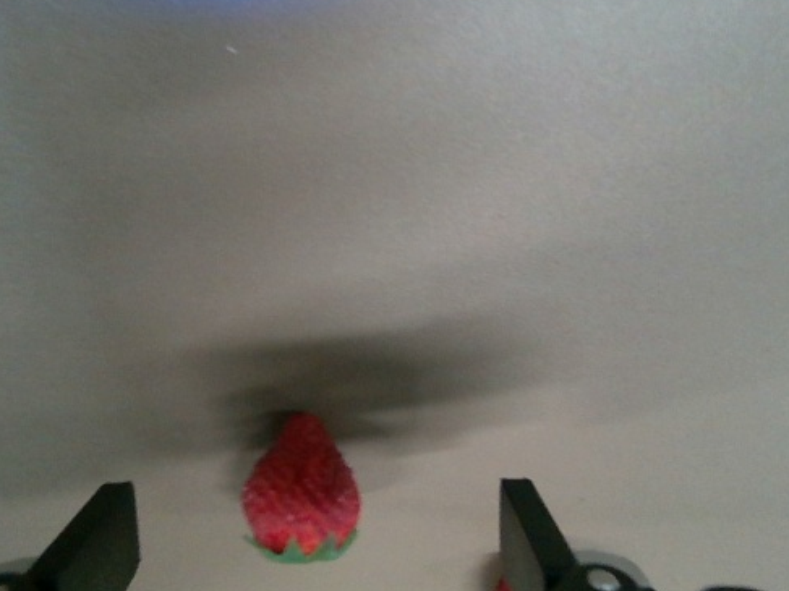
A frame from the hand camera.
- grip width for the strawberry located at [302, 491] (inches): 1.3
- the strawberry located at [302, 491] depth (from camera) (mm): 160
